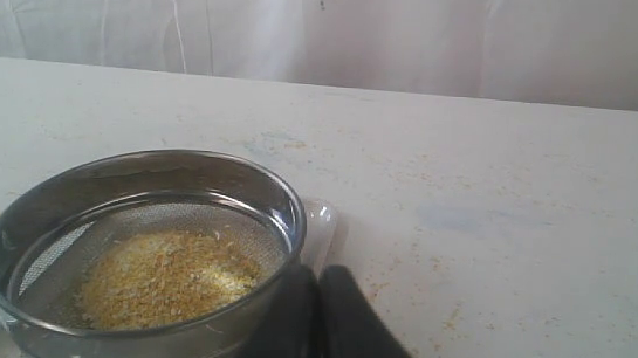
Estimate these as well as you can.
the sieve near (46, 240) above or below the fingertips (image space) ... above
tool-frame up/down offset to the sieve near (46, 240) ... down by 13.5 cm
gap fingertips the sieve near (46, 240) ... 37.0 cm
